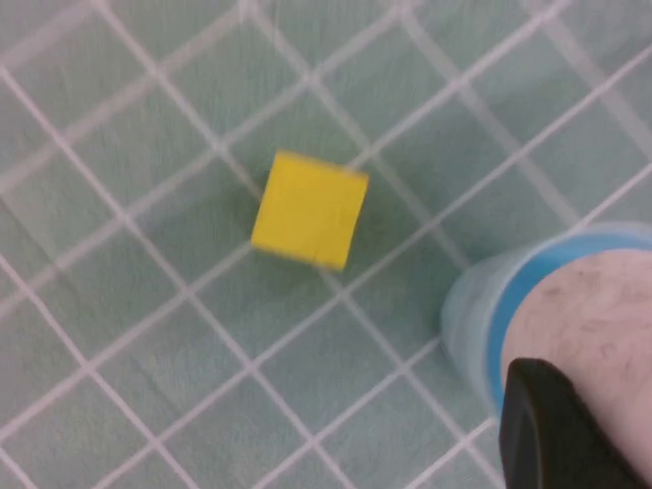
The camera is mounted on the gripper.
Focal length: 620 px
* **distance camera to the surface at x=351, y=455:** 256 mm
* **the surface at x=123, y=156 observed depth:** 257 mm
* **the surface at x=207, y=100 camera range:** 263 mm
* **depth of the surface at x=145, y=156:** 258 mm
